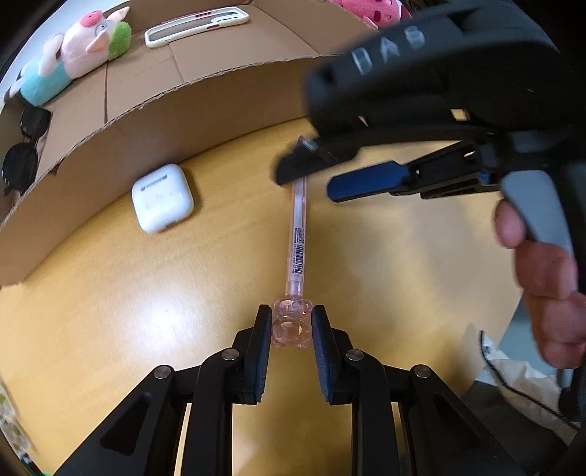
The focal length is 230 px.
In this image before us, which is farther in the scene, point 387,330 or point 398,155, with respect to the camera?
point 398,155

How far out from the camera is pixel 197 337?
136 mm

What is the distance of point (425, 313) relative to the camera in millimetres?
166

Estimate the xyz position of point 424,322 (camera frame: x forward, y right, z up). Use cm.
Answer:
(16.5, 11.7, -6.2)

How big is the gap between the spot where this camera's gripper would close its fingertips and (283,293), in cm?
2.3

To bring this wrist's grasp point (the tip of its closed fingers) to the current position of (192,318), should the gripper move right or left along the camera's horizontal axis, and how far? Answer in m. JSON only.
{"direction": "left", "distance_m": 0.066}

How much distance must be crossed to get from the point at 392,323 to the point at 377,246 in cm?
6.3

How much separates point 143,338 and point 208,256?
0.081 metres

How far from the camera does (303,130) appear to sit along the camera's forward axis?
0.586 ft

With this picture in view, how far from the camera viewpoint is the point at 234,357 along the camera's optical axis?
7.3 centimetres

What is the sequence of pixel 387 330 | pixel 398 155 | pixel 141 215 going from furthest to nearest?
pixel 398 155 > pixel 387 330 > pixel 141 215

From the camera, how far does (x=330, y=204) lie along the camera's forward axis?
0.171 meters

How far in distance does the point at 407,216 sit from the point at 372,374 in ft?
0.510

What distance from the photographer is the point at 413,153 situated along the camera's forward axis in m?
0.202

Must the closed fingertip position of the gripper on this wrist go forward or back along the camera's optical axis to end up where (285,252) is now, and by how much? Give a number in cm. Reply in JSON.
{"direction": "forward", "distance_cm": 2.7}

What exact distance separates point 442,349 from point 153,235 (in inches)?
10.61

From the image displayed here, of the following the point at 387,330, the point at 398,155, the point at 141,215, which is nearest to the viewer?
the point at 141,215

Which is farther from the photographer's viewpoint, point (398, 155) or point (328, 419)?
point (398, 155)

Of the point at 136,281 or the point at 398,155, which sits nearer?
the point at 136,281

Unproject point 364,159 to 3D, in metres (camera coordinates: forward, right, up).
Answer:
(0.189, 0.069, 0.085)

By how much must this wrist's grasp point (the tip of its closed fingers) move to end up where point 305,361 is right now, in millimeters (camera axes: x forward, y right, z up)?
(15, 11, -43)

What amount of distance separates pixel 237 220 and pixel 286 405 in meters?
0.139

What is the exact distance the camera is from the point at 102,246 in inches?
5.18

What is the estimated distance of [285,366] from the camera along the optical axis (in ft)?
0.465

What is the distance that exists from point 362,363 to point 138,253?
0.157 meters

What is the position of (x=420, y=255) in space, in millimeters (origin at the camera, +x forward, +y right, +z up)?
(174, 114, -4)

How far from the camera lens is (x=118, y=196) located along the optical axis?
0.453 feet
